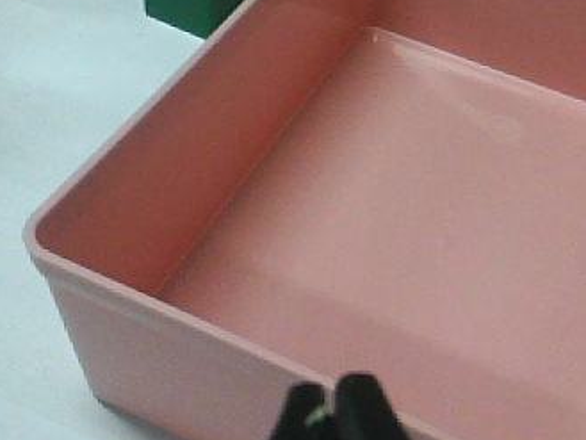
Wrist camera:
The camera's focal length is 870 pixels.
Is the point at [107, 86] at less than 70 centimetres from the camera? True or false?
True
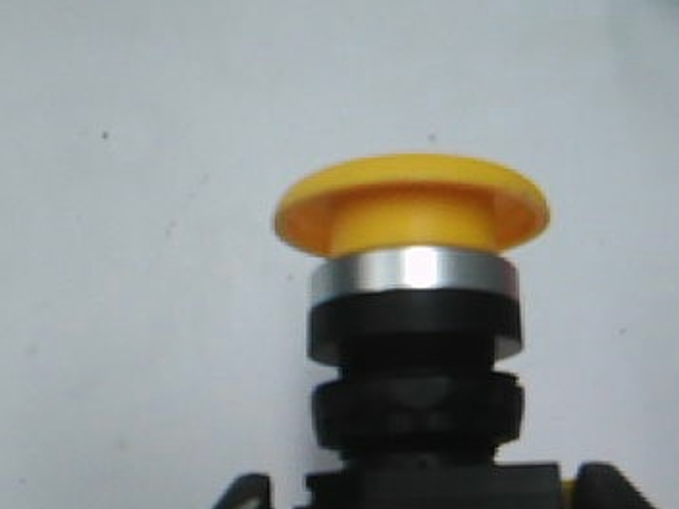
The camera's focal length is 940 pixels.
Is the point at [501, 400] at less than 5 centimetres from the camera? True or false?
False
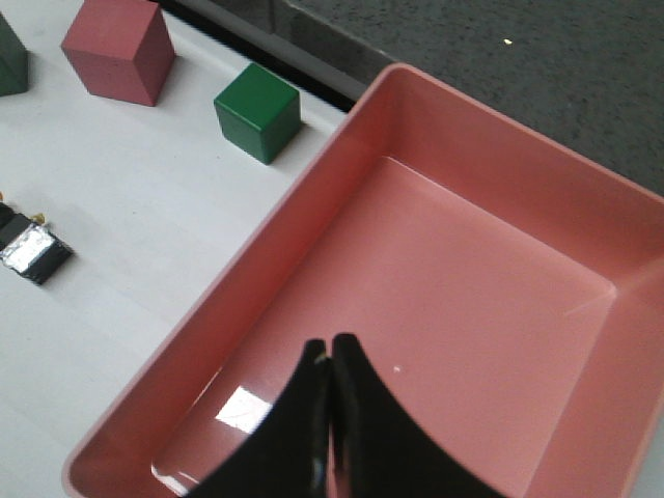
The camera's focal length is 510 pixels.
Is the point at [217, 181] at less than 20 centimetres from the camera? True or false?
False
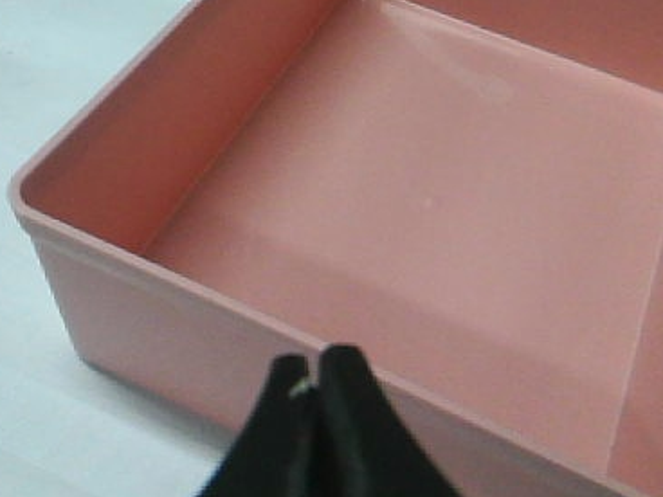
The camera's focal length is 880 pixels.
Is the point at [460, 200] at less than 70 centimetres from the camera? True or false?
True
